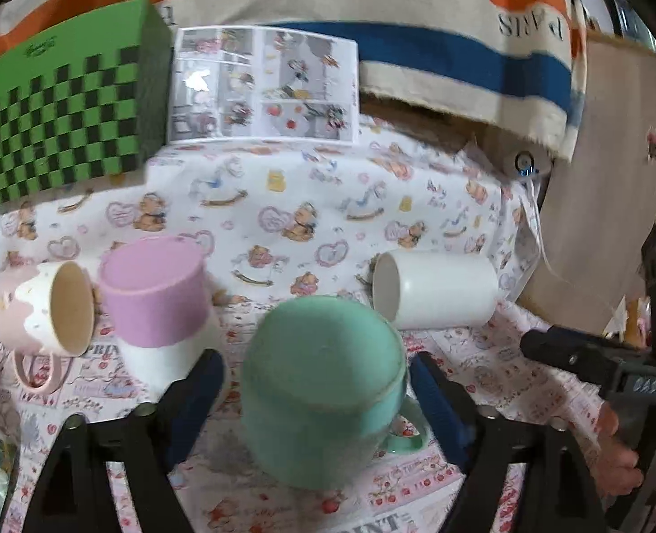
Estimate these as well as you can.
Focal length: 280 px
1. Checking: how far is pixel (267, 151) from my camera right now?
I'd say 8.3 inches.
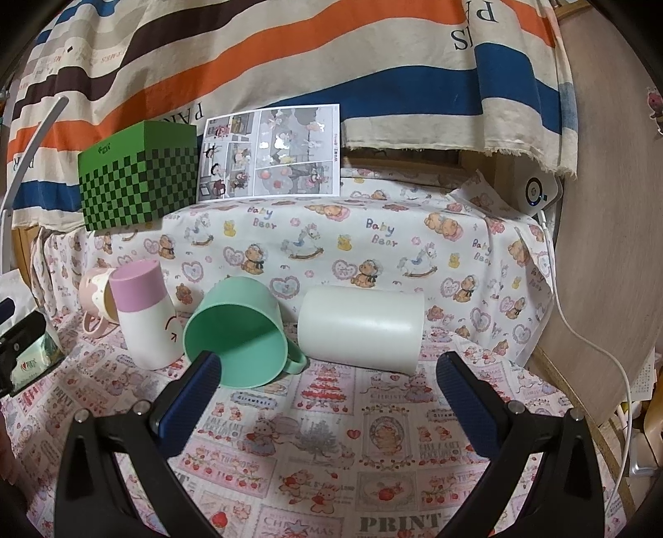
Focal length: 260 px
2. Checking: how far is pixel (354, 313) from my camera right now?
I'd say 8.5 inches.
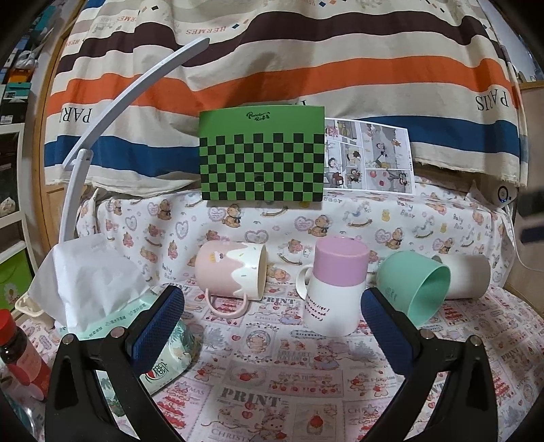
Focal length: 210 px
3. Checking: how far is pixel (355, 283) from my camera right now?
I'd say 8.0 inches.
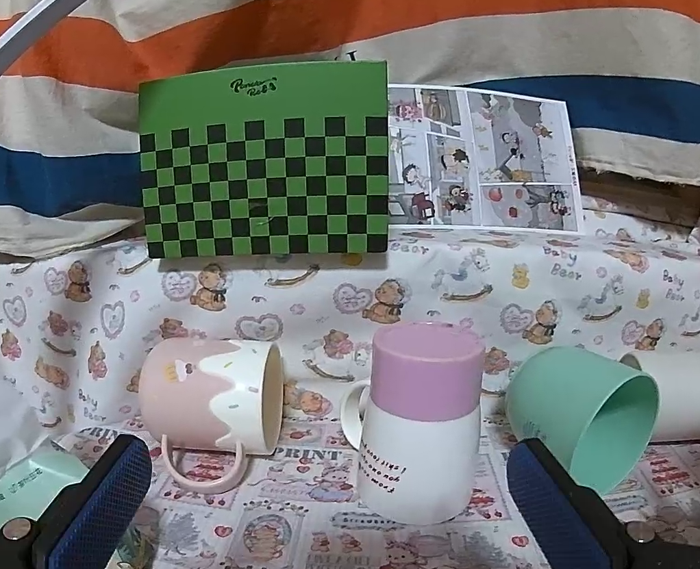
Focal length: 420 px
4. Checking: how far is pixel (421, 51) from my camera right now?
I'd say 15.3 inches.
